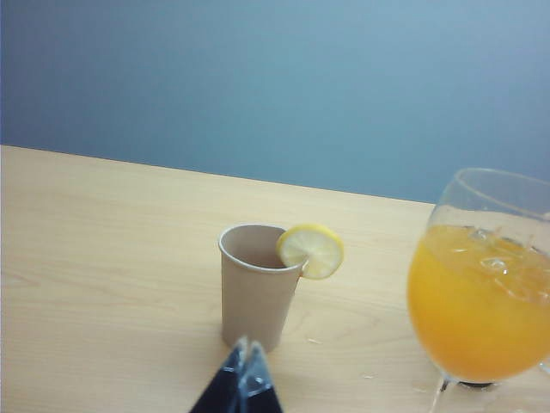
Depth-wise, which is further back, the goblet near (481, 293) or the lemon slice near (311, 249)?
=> The lemon slice.
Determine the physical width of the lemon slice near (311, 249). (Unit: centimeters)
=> 3.5 cm.
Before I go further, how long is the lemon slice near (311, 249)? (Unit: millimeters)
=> 53 mm.
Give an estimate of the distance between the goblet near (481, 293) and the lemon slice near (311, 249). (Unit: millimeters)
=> 154 mm.
